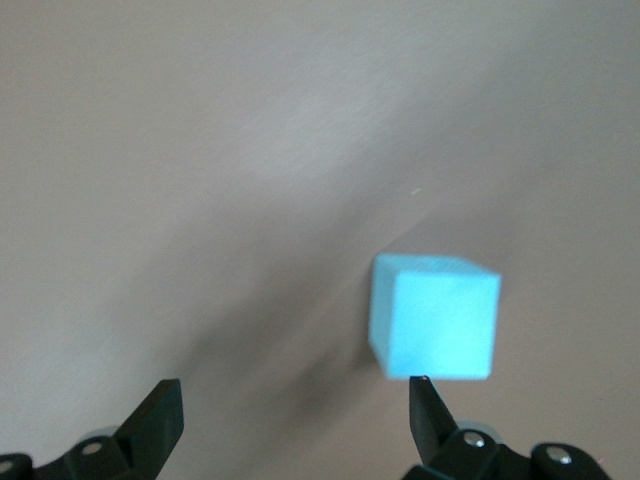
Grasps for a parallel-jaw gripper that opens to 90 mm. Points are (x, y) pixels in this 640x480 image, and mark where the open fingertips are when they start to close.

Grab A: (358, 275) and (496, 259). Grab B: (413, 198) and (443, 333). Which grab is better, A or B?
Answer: A

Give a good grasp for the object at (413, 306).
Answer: [[408, 372], [444, 242]]

